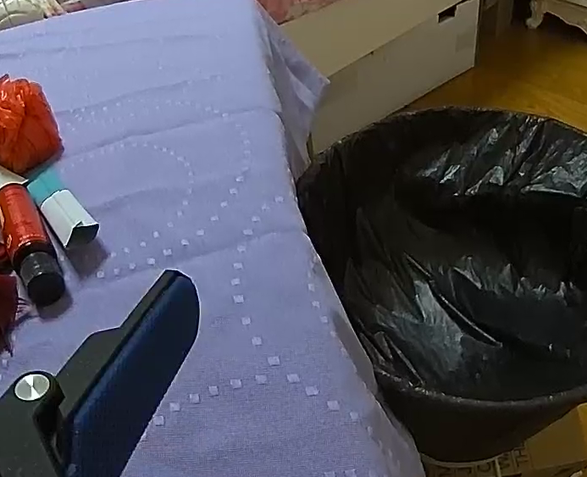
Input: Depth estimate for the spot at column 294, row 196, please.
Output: The camera is 10.3 inches from the spot at column 294, row 196.
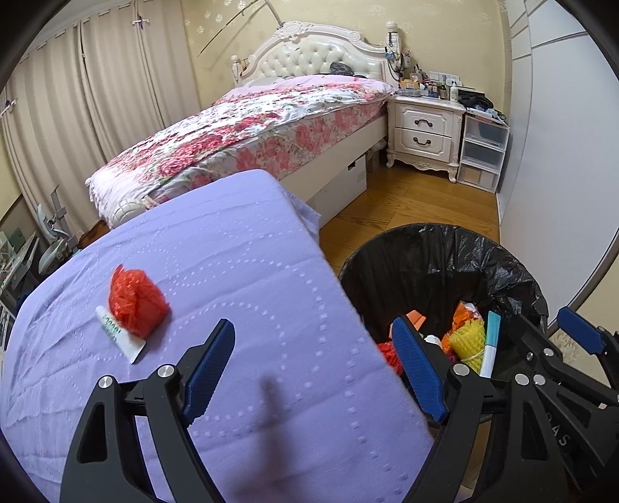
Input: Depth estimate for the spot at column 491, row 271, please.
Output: The camera is 10.4 inches from the spot at column 491, row 271.
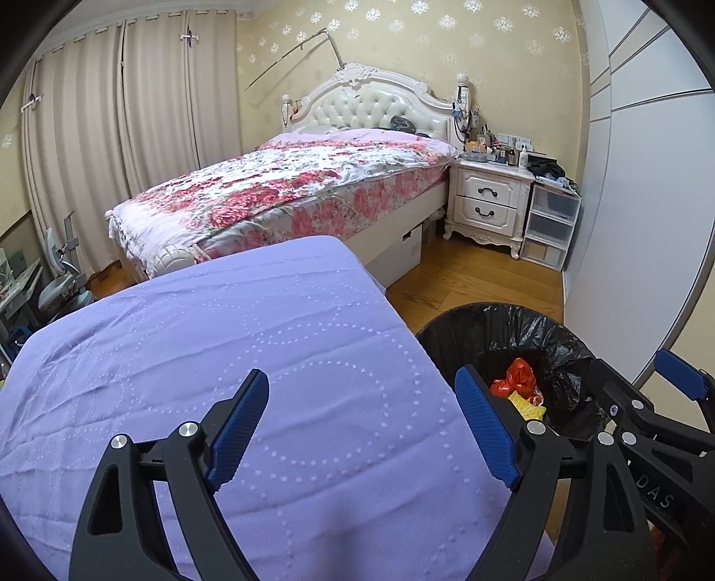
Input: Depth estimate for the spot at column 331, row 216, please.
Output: The camera is 32.5 inches from the spot at column 331, row 216.
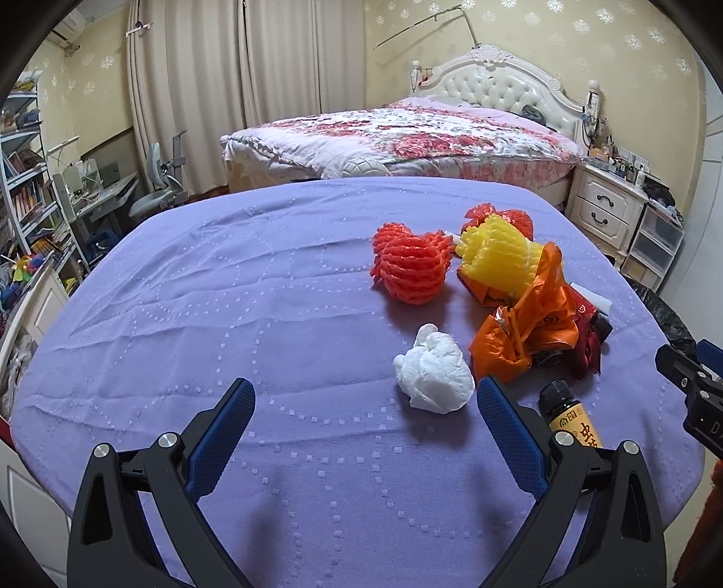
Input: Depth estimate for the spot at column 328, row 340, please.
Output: The camera is 7.2 inches from the spot at column 328, row 340.
